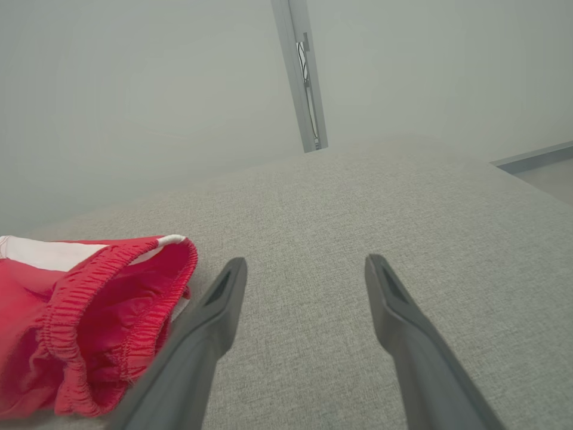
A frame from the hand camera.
Q: quick q: the plain light wall at (99, 89) under 0.96 m from the cam?
A: yes
Q: Let me know the depth of the surface at (22, 214). Answer in a sentence.
A: The surface at (22, 214) sits about 0.728 m away.
Q: Looking at this photo, what's the depth of the surface at (382, 278)? Tell me briefly.
A: Roughly 0.091 m from the viewpoint.
Q: Which one's further back, the surface at (147, 146) or the surface at (467, 171)? Answer in a sentence.
A: The surface at (147, 146) is further.
Q: Compute the depth of the surface at (138, 167) in camera coordinates. Tell me briefly.
A: 0.709 m, roughly.
Q: What's the distance to the surface at (492, 364) from the camera position? Tell me briefly.
A: Somewhere near 0.149 m.
Q: what's the real distance the plain light wall at (99, 89) to the surface at (492, 364)
Tell me briefly.
A: About 0.751 m, straight-line.
